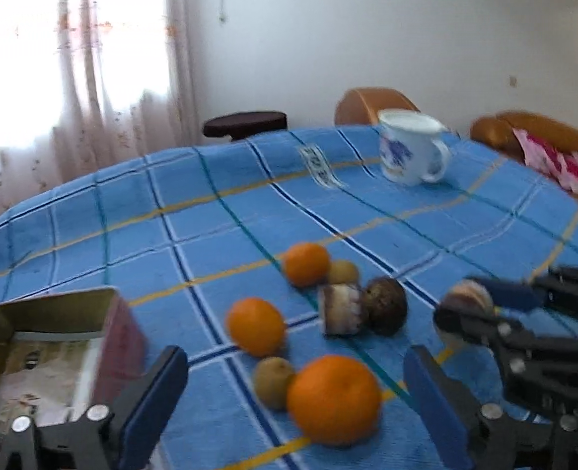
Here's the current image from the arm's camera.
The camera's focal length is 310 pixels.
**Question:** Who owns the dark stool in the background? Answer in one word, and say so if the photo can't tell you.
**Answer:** Unknown

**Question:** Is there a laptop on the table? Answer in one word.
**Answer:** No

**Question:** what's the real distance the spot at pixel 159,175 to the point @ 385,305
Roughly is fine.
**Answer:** 0.33 m

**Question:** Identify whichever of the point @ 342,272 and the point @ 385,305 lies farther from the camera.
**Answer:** the point @ 342,272

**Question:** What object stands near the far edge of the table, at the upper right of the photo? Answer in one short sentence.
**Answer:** It is a white mug with a blue design.

